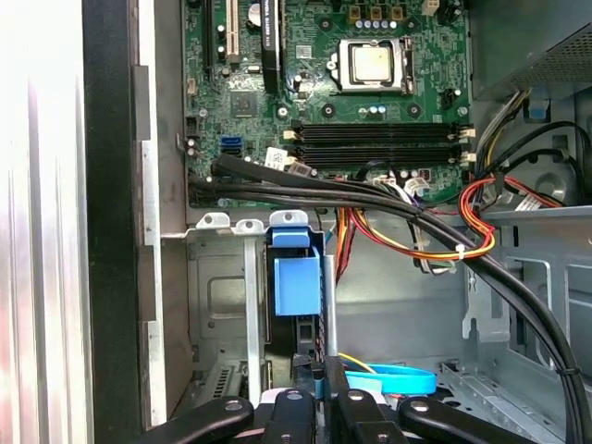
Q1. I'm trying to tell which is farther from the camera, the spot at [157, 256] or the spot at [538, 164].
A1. the spot at [538, 164]

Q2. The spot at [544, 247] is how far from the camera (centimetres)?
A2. 23.8 cm

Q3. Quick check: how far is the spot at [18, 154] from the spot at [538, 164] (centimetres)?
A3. 46.3 cm

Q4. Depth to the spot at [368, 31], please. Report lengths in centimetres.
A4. 31.3 cm

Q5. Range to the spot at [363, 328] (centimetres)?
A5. 32.9 cm

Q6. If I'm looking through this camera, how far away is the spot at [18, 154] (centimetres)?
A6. 31.1 cm

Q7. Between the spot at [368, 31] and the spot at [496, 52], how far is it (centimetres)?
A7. 10.5 cm

